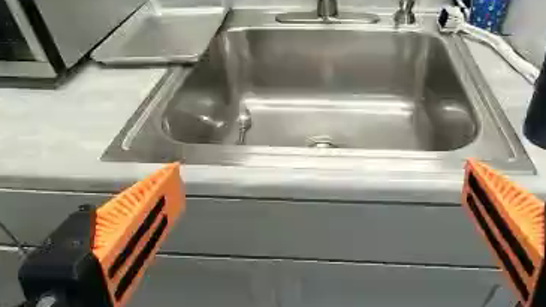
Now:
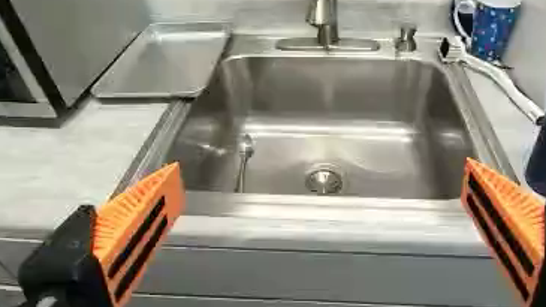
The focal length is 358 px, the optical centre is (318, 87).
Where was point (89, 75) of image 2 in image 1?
[89, 41]
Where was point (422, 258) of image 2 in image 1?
[420, 207]
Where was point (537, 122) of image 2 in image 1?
[536, 80]
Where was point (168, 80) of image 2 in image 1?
[167, 45]
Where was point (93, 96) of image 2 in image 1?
[93, 61]
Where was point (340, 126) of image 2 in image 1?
[339, 101]
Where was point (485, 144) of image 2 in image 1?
[485, 106]
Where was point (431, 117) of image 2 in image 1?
[430, 89]
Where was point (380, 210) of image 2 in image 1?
[378, 160]
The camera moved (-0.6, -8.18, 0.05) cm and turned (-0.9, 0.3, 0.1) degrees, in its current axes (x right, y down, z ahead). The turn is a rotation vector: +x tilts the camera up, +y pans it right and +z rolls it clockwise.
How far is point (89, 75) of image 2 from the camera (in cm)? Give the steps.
Same point in image 1: (89, 41)
Lens distortion: small
With the camera's turn undone = (89, 41) rotated by (0.9, -0.3, -0.1) degrees = (86, 36)
Shift in y = 36 − 75 = -39 px
Pixels from centre = 36 − 87 = -51 px
Depth = (focal length × move down − pixels from centre × move ahead) / shift = (358 × (-8.18) − (-51) × 0.05) / (-39) = (-2928.44 − (-2.55)) / (-39) = -2925.89 / (-39) = 75.0 cm
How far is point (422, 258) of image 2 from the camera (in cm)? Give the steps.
Same point in image 1: (420, 207)
Lens distortion: small
With the camera's turn undone = (420, 207) rotated by (0.9, -0.3, -0.1) degrees = (418, 200)
Shift in y = 200 − 258 = -58 px
Pixels from centre = 200 − 87 = 113 px
Depth = (focal length × move down − pixels from centre × move ahead) / shift = (358 × (-8.18) − 113 × 0.05) / (-58) = (-2928.44 − 5.65) / (-58) = -2934.09 / (-58) = 50.6 cm
